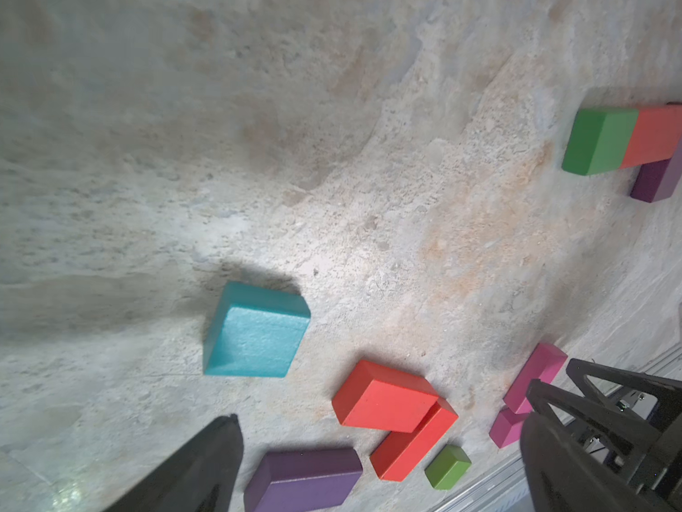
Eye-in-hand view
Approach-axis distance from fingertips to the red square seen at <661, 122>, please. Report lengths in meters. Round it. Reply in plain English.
The forward offset of the red square seen at <661, 122> from the gripper's fingertips along the gripper's pointing direction is 0.12 m.
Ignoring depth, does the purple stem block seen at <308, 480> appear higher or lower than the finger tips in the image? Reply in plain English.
The purple stem block seen at <308, 480> is lower in the image.
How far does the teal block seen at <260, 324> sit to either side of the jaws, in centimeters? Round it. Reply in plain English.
I need to move sideways to line up with the teal block seen at <260, 324>, and the move is 4 cm left.
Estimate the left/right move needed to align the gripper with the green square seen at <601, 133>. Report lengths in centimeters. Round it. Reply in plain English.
To be in line with the green square seen at <601, 133>, the fingertips should slide 11 cm right.
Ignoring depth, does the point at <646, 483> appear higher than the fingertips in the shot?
No.
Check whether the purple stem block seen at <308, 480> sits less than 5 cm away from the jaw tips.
no
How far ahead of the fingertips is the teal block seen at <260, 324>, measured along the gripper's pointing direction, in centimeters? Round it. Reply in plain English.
The axial distance from the jaws to the teal block seen at <260, 324> is 2 cm.
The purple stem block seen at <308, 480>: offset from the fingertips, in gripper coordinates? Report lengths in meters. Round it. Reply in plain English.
The fingertips will meet the purple stem block seen at <308, 480> after a gripper-frame move of 0.04 m left, 0.08 m down and 0.03 m forward.
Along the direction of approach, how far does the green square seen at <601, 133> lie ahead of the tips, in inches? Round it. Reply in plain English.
Measured along the approach axis, the fingertips are short of the green square seen at <601, 133> by 4 in.
